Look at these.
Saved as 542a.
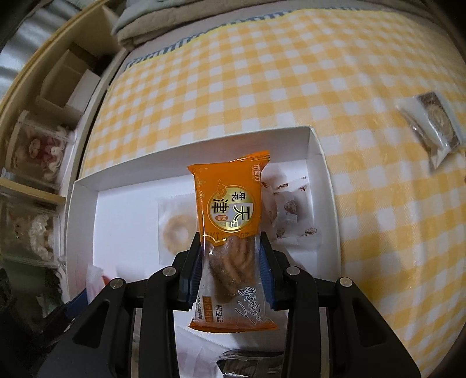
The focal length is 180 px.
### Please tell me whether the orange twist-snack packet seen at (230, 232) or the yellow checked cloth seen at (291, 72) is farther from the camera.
the yellow checked cloth

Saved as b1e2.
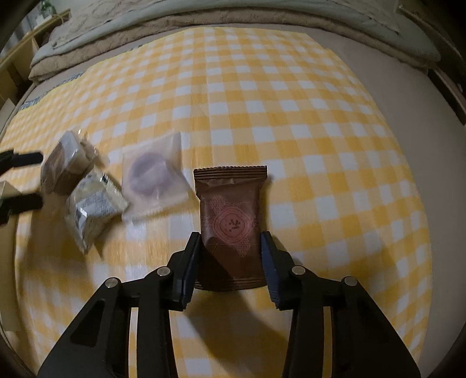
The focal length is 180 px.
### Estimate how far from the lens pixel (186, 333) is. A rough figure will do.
~0.09m

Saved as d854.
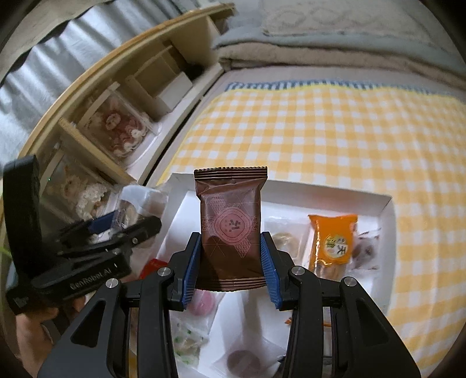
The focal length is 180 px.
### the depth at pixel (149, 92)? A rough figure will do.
~0.49m

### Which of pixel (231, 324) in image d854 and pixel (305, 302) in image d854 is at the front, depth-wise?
pixel (305, 302) in image d854

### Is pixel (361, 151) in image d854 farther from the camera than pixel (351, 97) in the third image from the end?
yes

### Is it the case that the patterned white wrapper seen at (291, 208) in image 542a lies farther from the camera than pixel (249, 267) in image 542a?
yes

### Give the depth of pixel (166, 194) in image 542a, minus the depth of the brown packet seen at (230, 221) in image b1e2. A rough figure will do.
0.07m

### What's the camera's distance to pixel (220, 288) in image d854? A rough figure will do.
~0.10m

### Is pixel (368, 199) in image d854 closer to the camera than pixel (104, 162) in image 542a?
yes

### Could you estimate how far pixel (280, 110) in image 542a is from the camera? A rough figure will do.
~0.17m

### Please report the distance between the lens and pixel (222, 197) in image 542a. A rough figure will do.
~0.11m

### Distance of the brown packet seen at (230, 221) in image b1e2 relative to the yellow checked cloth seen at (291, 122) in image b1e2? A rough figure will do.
~0.11m

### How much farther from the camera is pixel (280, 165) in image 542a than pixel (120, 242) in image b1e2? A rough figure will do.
0.03m

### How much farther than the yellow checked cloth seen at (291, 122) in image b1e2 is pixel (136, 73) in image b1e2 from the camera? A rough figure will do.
~0.05m

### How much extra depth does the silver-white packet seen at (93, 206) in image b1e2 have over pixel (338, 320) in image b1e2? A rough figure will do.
~0.06m

